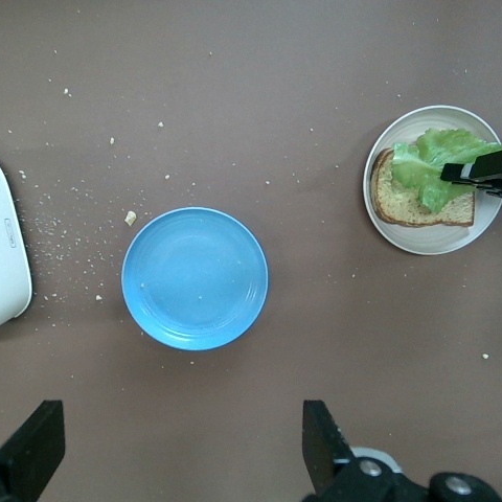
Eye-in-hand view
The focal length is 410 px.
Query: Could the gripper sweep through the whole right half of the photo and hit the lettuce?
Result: yes
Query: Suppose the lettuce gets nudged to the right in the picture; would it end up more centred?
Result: no
